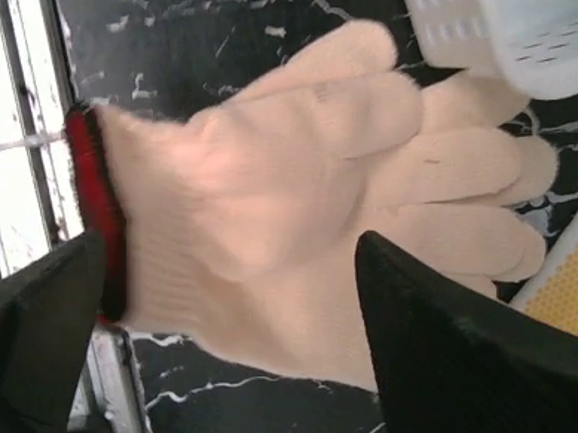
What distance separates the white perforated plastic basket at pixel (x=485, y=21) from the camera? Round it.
18 centimetres.
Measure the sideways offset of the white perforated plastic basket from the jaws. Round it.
Right by 8 centimetres.
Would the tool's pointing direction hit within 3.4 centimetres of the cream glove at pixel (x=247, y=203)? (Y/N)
N.
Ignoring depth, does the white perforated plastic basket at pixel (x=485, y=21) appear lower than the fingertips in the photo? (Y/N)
N.
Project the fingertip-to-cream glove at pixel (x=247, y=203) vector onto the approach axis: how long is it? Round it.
5 centimetres.
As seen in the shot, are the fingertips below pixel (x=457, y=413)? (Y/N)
N.
